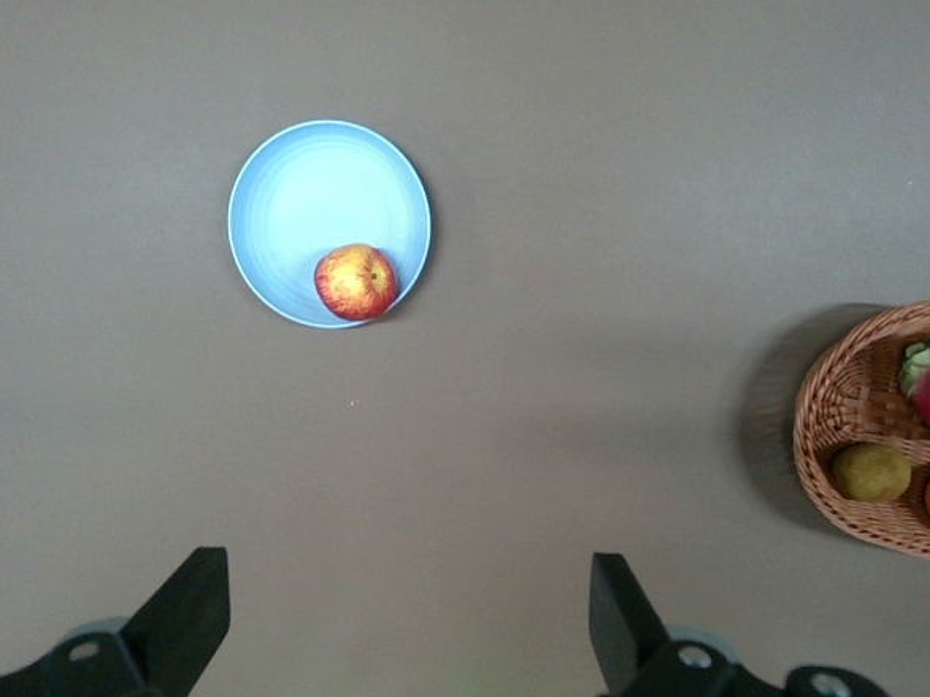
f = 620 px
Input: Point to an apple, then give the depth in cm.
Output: <356, 281>, 57.2 cm
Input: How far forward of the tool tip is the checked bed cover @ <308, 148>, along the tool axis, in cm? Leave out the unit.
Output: No checked bed cover visible
